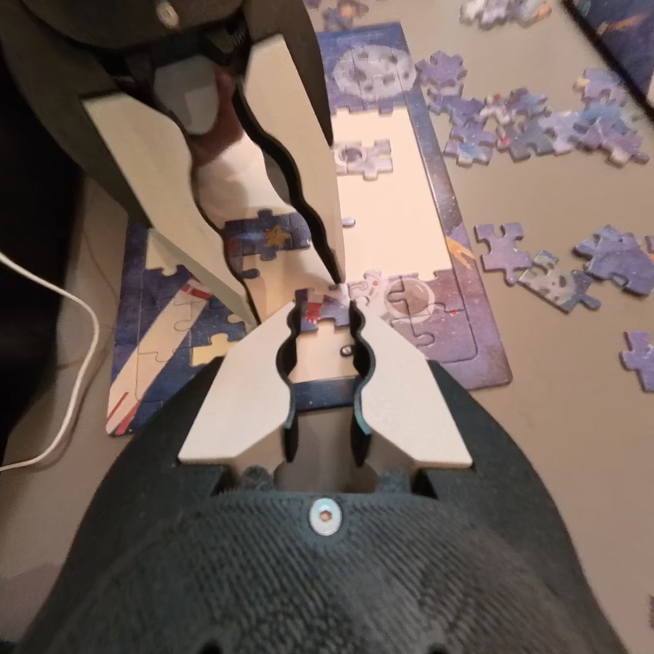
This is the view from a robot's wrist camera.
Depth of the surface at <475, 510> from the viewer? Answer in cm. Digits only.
5.4
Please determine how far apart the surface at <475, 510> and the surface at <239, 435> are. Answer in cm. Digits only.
5.4
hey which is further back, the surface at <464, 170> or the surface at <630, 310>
surface at <464, 170>
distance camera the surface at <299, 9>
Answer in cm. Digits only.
10.3
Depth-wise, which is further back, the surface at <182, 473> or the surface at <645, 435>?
surface at <645, 435>
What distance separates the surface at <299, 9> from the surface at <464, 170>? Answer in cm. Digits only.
13.3
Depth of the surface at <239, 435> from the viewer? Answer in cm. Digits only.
6.8
